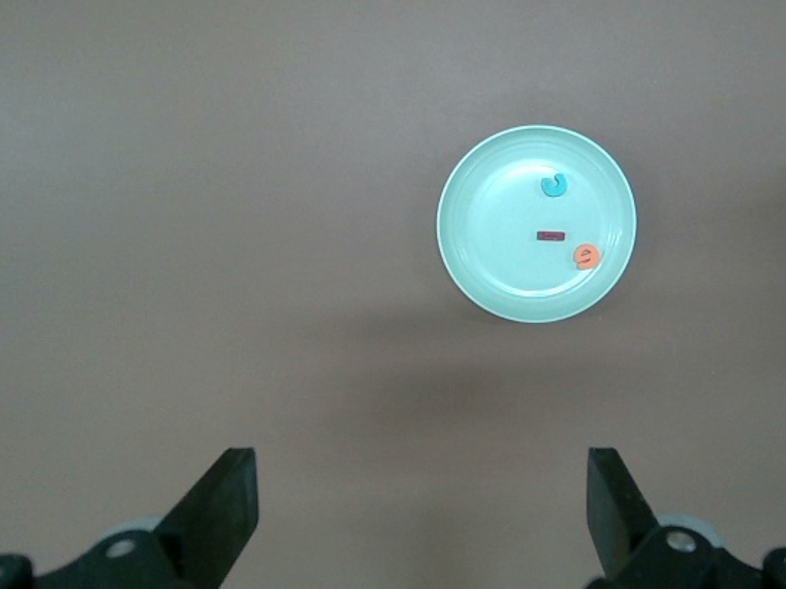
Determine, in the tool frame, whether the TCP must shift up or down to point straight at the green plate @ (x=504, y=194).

up

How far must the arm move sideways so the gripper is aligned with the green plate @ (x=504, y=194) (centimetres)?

5.6 right

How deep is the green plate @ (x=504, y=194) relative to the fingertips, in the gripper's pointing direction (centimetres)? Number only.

41.7

